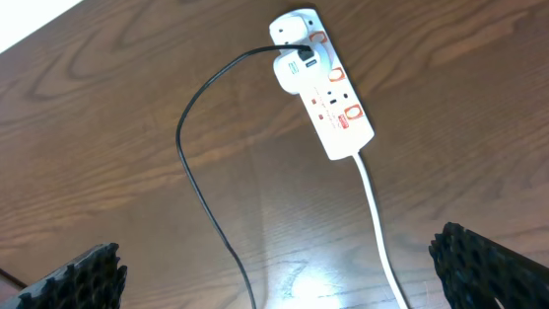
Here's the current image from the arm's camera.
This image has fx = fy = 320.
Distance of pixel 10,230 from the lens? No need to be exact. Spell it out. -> Five hundred sixty-nine millimetres
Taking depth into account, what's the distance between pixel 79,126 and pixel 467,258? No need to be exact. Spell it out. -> Five hundred ninety-five millimetres
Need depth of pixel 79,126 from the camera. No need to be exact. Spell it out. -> Five hundred thirty-two millimetres
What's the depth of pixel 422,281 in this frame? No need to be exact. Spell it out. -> Four hundred seventeen millimetres
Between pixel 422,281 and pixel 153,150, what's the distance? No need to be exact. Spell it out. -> Four hundred twenty-four millimetres
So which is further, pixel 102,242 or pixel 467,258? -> Pixel 102,242
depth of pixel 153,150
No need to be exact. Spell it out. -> Five hundred millimetres
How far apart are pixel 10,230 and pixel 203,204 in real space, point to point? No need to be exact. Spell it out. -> Three hundred ninety-two millimetres
